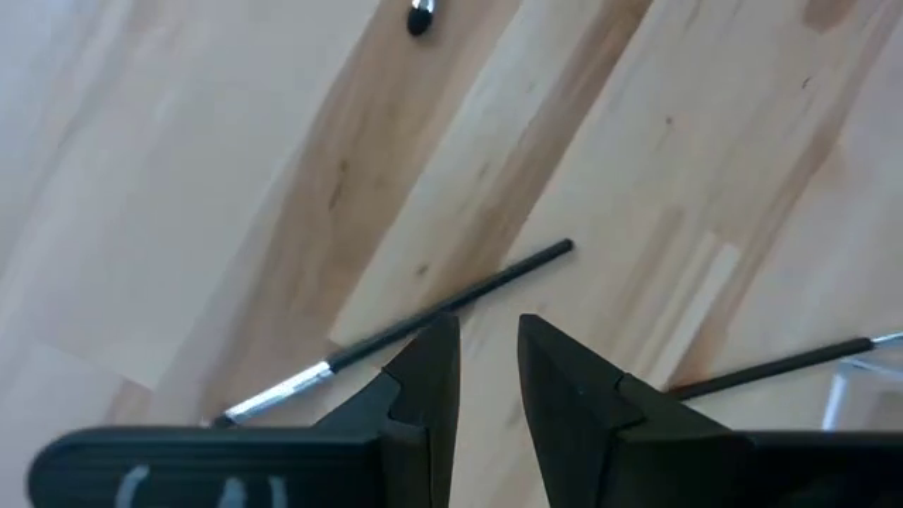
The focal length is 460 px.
aligned with the thin dark handle located at (456, 302) within 3.5 centimeters?
a. No
b. Yes
b. Yes
How far apart are the fingertips and the silver ferrule located at (308, 378)?
a. 9 centimeters
b. 15 centimeters
a. 9 centimeters
Advance the TCP 8 centimeters along its approach direction: would it remain short of the thin dark handle located at (456, 302)?
a. No
b. Yes
a. No
